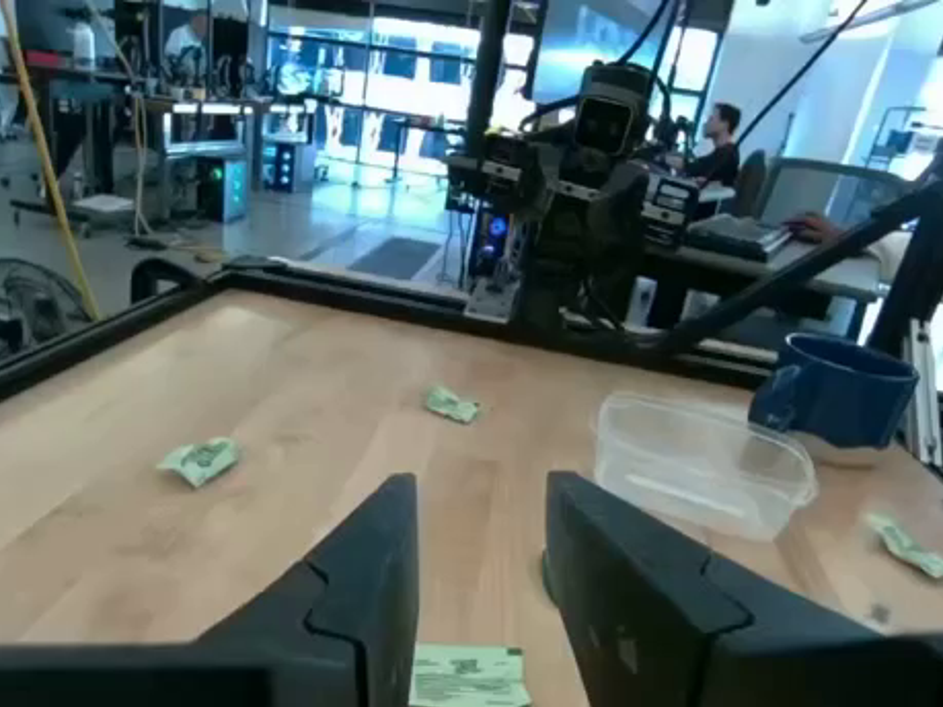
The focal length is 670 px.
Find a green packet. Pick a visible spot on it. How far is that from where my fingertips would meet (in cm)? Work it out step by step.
Where the fingertips would meet: at (478, 493), depth ~ 11.0 cm
Green packet: at (198, 461), depth ~ 42.4 cm
Ahead = object depth - fingertip depth = 42.4 - 11.0 = 31.4 cm
Right of the fingertips ~ -14.9 cm
Down from the fingertips ~ 3.5 cm
Straight-line distance = sqrt(ahead**2 + right**2 + down**2) = sqrt(31.4**2 + (-14.9)**2 + 3.5**2) = 34.9 cm
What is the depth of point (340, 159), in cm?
476.5
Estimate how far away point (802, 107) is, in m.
3.936
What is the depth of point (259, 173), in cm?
473.7
